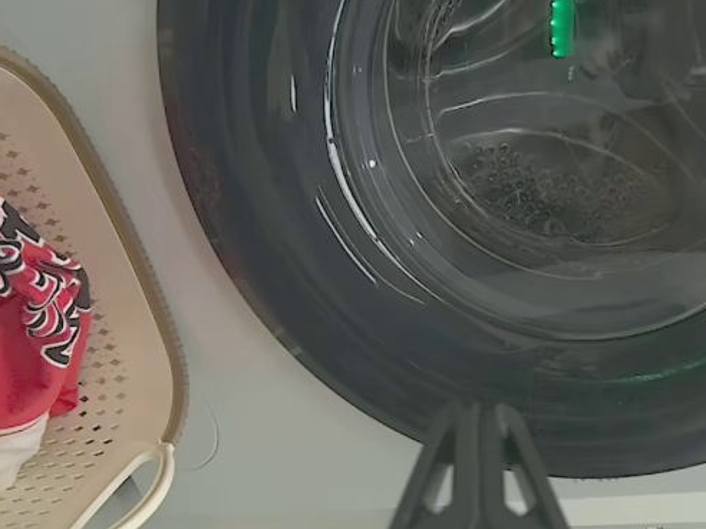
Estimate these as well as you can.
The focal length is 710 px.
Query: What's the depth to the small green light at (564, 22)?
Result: 16.3 in
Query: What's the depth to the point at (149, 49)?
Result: 17.9 in
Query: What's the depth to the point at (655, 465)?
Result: 15.9 in
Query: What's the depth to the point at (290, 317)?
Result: 17.9 in
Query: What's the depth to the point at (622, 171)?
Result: 16.8 in
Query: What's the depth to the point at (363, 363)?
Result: 17.9 in
